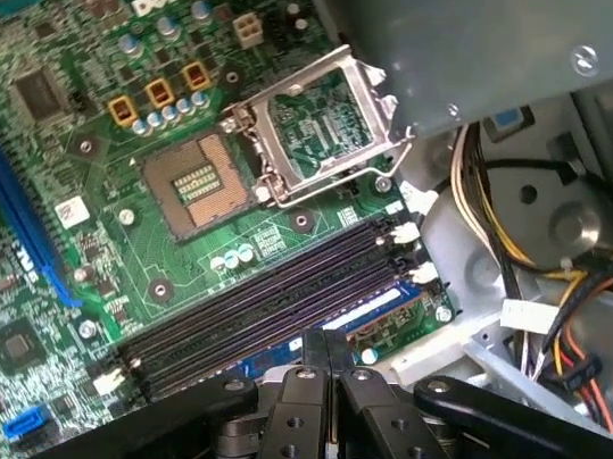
Depth of the empty processor socket @ 198,183 from the viewer? [inches]

Roughly 8.3 inches from the viewpoint.

Depth of pixel 344,353 from the viewer? [inches]

Roughly 5.5 inches from the viewpoint.

Depth of pixel 174,274 from the viewer? [inches]

Roughly 8.4 inches from the viewpoint.

